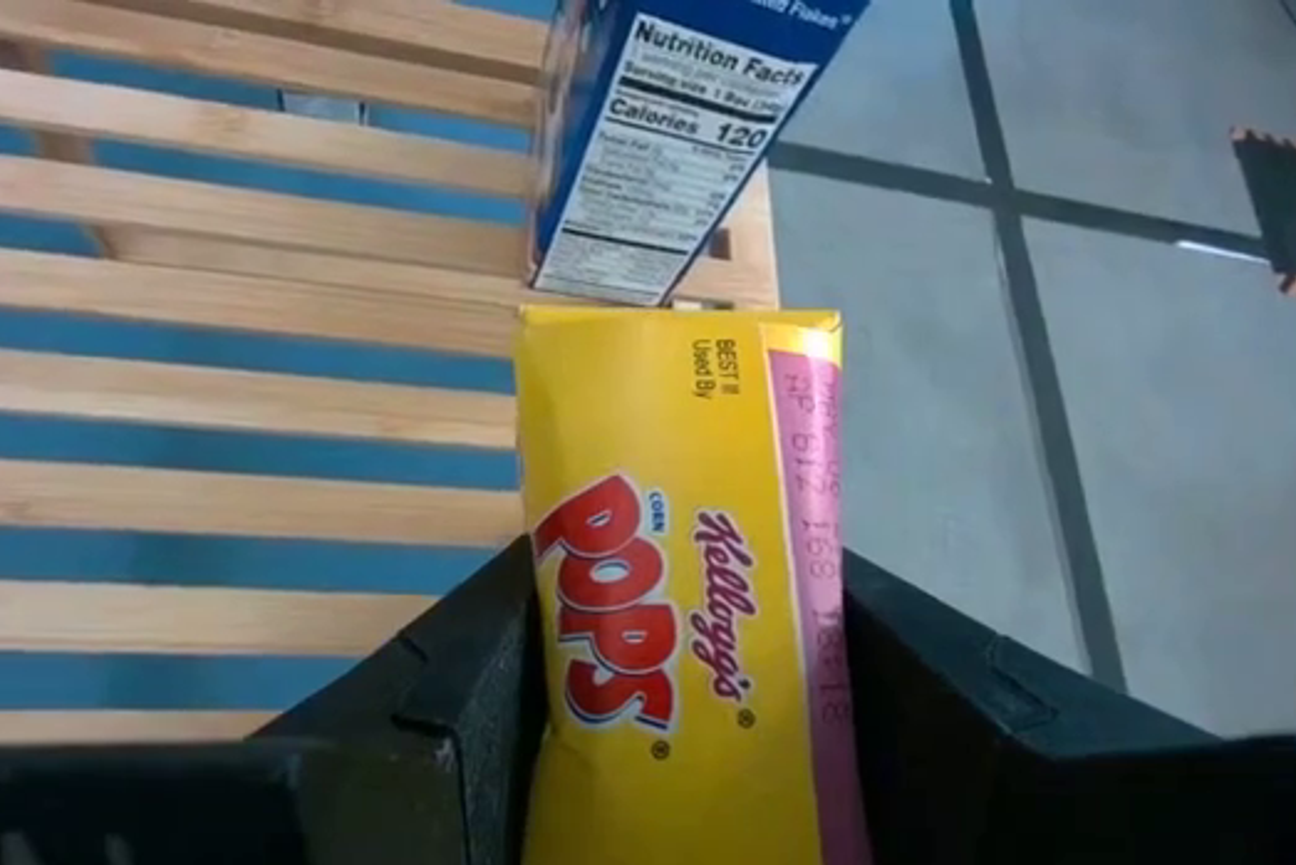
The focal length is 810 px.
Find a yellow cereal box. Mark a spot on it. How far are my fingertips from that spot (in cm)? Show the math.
Where the fingertips would meet: at (693, 579), depth ≈ 10.9 cm
Yellow cereal box: at (685, 618), depth ≈ 8.3 cm
Forward = object depth - fingertip depth = 8.3 - 10.9 = -2.6 cm
Right of the fingertips ≈ -0.3 cm
Down from the fingertips ≈ 0.0 cm
Total distance = √(forward² + right² + down²) = √((-2.6)² + (-0.3)² + 0.0²) = 2.6 cm
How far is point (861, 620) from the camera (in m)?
0.083
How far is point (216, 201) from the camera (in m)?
0.216
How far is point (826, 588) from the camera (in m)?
0.086
